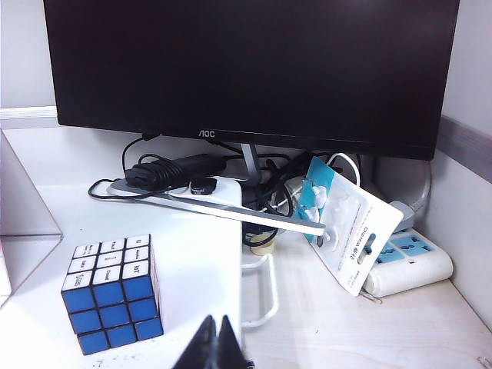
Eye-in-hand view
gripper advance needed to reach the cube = 10.3 cm
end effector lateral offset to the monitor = right: 0.7 cm
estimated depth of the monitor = 41.8 cm
